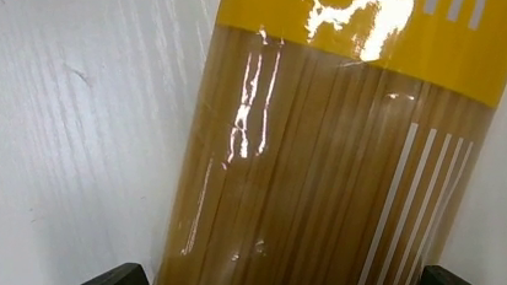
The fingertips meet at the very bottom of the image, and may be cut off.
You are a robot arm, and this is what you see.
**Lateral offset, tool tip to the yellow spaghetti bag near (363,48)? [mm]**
22 mm right

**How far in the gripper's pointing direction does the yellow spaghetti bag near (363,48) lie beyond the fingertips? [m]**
0.03 m

